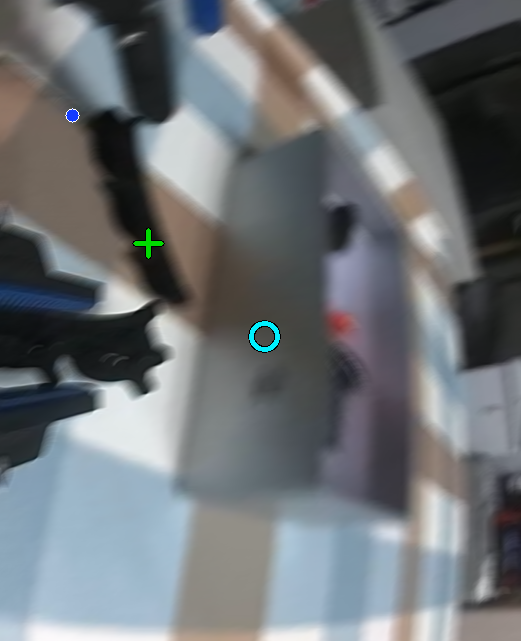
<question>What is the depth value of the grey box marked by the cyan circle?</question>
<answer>Approximately 7.3 inches</answer>
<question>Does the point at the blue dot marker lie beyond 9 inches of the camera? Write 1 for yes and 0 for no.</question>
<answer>0</answer>
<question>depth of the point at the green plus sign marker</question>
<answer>Approximately 7.2 inches</answer>
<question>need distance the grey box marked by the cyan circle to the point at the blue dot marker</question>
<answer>Approximately 4.8 inches</answer>
